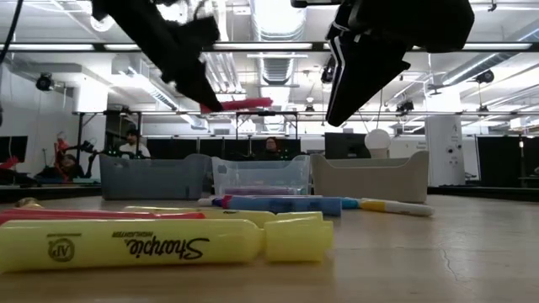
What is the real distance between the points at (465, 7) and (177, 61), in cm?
29.1
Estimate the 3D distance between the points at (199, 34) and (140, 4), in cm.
8.3
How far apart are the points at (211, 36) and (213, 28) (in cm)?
1.2
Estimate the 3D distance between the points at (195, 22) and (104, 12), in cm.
12.3
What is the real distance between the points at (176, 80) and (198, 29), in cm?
8.8
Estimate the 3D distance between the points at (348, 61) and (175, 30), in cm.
28.1
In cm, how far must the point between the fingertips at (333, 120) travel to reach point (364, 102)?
3.5
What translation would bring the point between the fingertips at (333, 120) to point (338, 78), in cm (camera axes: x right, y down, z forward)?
0.4, -3.9, -0.2
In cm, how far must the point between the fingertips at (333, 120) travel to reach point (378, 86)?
5.2
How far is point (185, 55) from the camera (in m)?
0.339
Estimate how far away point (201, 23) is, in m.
0.404
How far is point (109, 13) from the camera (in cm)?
38.8
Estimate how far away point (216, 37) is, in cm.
43.7
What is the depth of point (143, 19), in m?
0.376
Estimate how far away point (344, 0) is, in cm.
24.0
